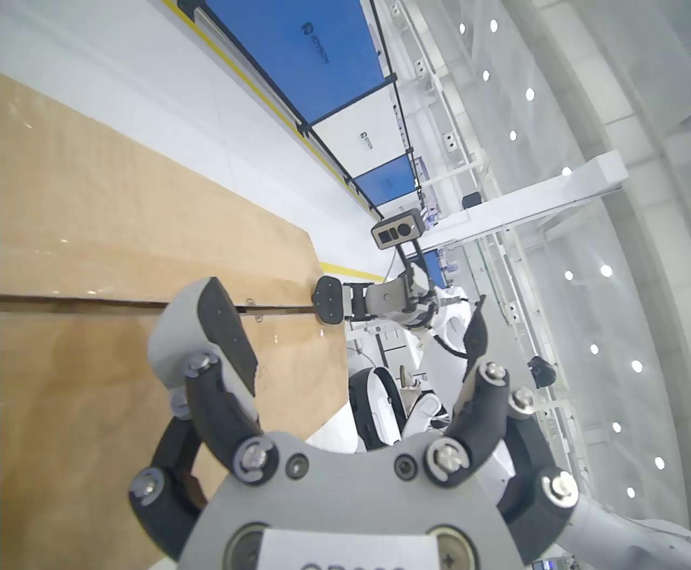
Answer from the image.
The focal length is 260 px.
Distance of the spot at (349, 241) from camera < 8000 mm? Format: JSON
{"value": true}

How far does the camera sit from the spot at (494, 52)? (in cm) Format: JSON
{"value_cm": 488.6}

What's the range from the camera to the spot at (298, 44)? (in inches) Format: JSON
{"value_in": 79.1}

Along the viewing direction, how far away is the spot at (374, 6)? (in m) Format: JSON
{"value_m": 1.885}

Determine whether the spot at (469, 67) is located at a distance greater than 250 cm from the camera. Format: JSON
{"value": true}

